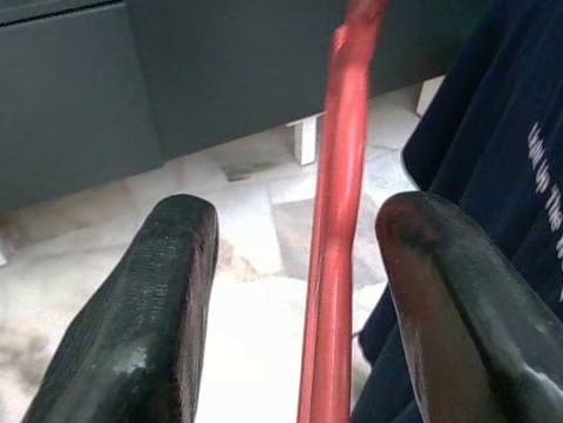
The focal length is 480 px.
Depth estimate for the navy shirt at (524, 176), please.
Along the camera's viewing axis, the navy shirt at (524, 176) is 11 in out.
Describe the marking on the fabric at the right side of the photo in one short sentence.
The fabric has white lettering printed on it.
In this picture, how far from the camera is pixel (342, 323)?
Pixel (342, 323) sits 4 in from the camera.
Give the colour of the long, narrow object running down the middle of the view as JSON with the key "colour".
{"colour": "red"}
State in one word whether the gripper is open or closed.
Open
